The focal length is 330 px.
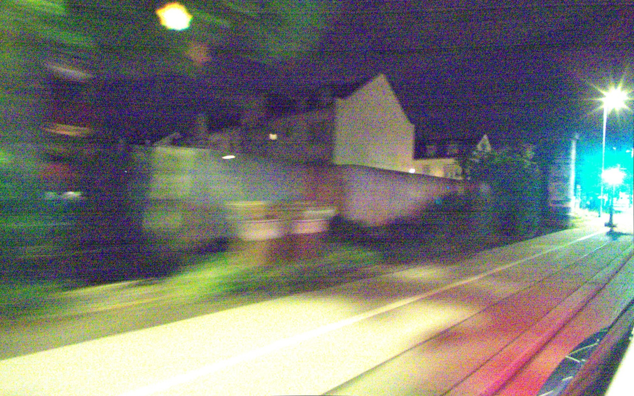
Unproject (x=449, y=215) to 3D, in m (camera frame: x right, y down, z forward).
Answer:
(3.70, 0.56, 8.89)

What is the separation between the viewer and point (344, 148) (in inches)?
883

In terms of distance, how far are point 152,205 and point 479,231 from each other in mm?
8472

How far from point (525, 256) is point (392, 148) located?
19.8 m

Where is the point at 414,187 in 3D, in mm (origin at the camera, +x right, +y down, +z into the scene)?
(2762, -160, 8867)

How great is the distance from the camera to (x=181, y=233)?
5311 millimetres

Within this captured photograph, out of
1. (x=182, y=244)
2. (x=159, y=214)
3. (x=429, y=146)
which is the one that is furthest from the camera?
(x=429, y=146)

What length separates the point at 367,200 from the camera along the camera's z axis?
24.7 ft

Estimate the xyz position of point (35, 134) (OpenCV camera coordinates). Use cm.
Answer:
(-955, -199, 1128)

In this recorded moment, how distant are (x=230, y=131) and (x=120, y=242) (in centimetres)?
2628

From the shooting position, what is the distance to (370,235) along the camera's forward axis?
678 centimetres

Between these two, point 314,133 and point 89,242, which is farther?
point 314,133

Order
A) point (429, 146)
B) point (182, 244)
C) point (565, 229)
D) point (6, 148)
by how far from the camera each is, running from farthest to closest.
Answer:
point (429, 146), point (565, 229), point (6, 148), point (182, 244)

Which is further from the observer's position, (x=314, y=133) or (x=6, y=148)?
(x=314, y=133)

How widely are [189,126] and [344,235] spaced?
40.4 m

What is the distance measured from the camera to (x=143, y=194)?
249 inches

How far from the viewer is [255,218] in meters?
4.73

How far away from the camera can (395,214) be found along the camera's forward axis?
8239mm

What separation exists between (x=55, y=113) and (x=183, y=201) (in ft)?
40.2

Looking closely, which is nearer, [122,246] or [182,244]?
[182,244]

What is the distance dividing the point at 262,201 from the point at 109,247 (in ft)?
12.7

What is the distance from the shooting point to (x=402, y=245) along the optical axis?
7141mm

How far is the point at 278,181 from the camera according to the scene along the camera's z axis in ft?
21.3
